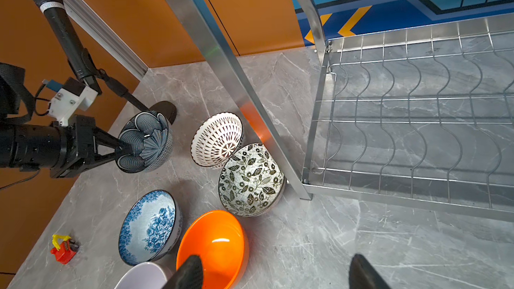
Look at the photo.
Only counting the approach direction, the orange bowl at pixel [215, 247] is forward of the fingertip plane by 0.195 m.
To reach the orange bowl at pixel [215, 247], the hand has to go left.
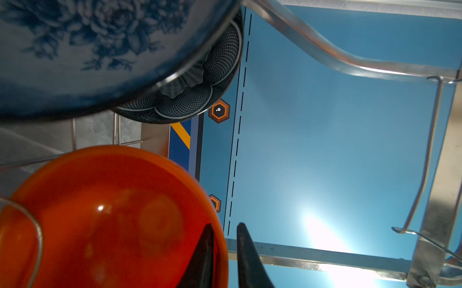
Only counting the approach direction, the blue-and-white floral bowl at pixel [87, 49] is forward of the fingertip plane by 0.016 m.
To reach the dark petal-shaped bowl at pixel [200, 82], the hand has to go left.
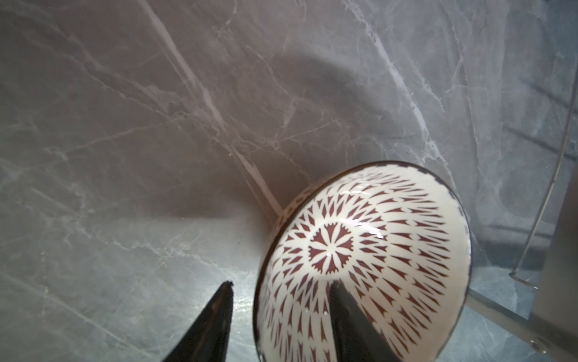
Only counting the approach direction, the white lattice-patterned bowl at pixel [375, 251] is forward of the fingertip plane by 0.040 m.
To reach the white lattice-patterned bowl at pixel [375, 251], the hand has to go right.
